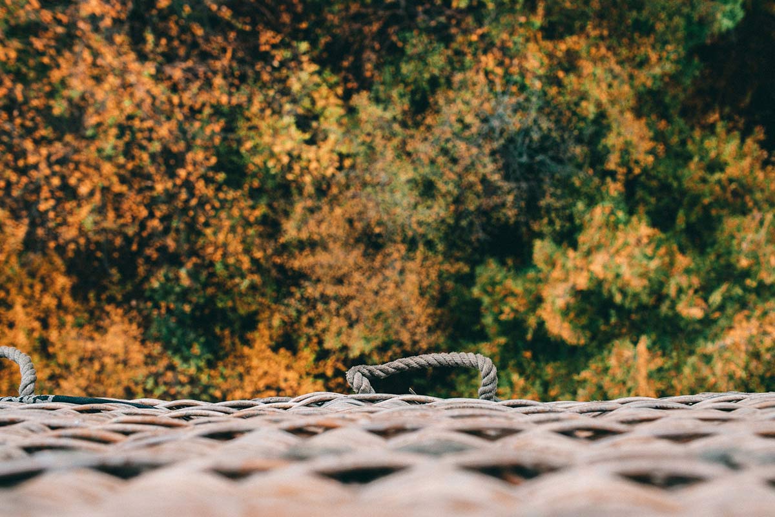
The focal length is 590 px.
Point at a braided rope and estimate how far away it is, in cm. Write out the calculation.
Location: (425, 361)
Edge pixels: (348, 372), (493, 369)
Size in the image = sqrt((493 - 348)**2 + (372 - 369)**2) = 145 px
Actual size ~ 17.0 cm
Depth = focal length * actual size / size in the image = 590 * 17.0 / 145 = 69.2 cm
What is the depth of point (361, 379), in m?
0.694
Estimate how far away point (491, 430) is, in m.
0.458
